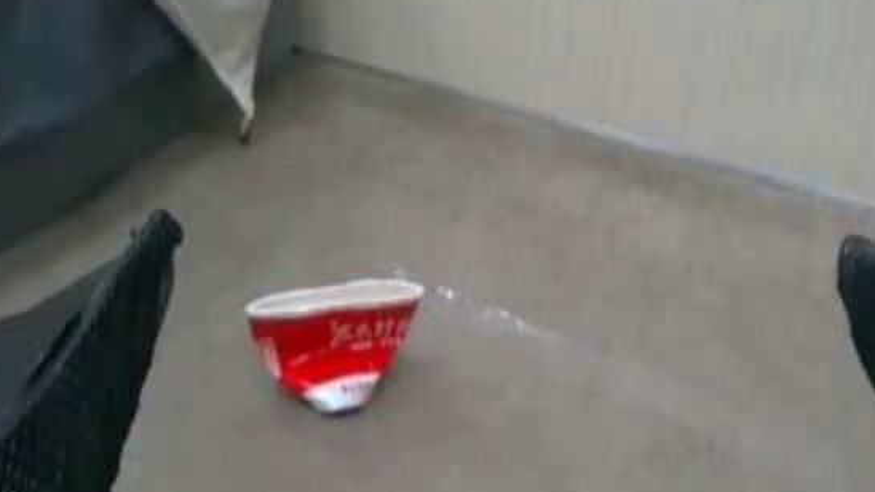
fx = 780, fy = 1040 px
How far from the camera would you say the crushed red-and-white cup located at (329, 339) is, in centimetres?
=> 72.1 centimetres
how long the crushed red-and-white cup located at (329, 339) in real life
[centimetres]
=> 13.2 centimetres
